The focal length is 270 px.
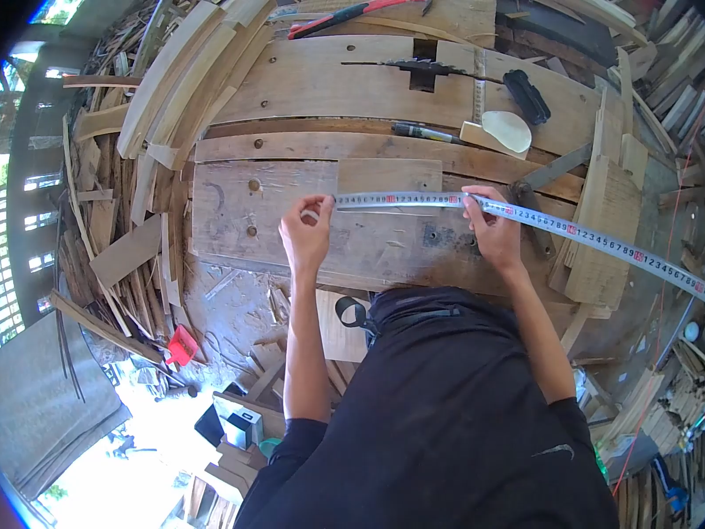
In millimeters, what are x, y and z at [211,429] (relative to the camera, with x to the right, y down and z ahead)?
(-786, 889, 1140)

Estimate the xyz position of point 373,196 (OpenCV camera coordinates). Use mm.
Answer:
(32, -109, 425)

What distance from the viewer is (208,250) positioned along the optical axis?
56.5cm

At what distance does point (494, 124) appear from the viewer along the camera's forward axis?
1.201 ft

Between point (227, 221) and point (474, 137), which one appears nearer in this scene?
point (474, 137)

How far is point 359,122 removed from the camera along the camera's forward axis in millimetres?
454

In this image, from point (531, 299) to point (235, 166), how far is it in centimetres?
59.8

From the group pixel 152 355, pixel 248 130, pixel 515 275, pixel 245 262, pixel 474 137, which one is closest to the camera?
pixel 515 275

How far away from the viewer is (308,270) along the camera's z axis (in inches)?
15.48

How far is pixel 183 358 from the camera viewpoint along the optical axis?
179.7 cm

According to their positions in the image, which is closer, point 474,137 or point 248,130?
point 474,137

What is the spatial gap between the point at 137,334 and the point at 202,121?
2.10 m

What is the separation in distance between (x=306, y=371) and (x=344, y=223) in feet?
0.87

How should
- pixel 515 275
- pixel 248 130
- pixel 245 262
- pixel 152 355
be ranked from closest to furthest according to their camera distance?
pixel 515 275
pixel 248 130
pixel 245 262
pixel 152 355

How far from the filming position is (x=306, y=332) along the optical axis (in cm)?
39.2

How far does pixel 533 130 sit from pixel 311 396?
23.64 inches

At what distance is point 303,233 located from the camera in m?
0.39

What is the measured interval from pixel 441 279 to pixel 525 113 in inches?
14.11

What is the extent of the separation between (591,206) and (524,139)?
17.1cm

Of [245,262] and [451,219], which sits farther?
[245,262]

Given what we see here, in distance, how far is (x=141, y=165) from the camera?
1.27 m

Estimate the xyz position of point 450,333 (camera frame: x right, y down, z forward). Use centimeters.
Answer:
(12.1, 8.6, 31.5)

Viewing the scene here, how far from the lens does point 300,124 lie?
0.48m
